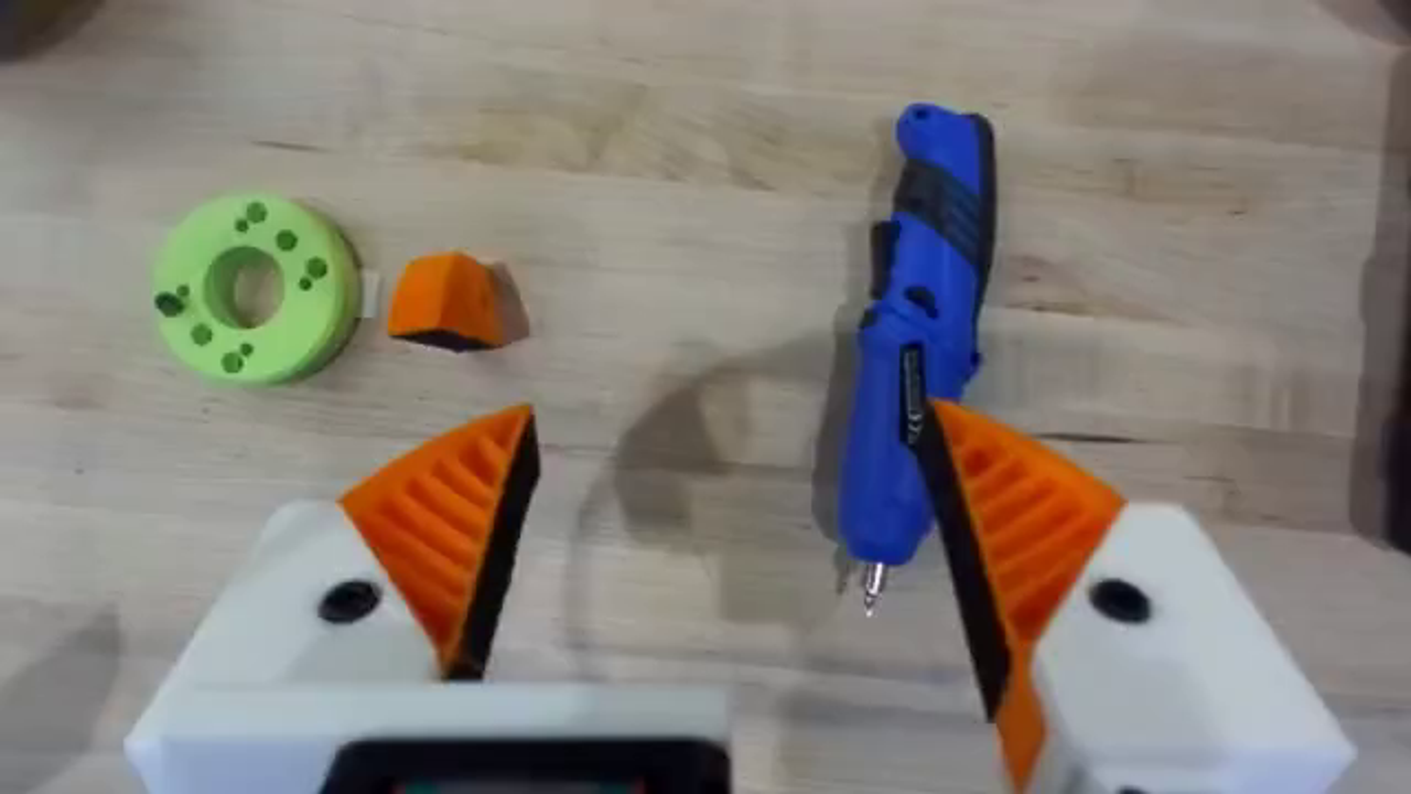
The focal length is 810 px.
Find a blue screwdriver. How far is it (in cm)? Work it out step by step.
Location: (909, 331)
Edges: (891, 565), (947, 110)
Span in the image = √((947 − 891)² + (565 − 110)²) = 458 px
Actual span ≈ 20.2 cm
Depth = focal length × actual span ÷ span in the image = 810 × 20.2 ÷ 458 = 35.7 cm
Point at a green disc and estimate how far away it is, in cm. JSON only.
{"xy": [252, 287], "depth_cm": 38.6}
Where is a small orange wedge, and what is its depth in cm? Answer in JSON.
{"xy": [448, 298], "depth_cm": 31.4}
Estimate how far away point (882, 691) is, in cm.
38.3
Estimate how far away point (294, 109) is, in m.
0.392
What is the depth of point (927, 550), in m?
0.385
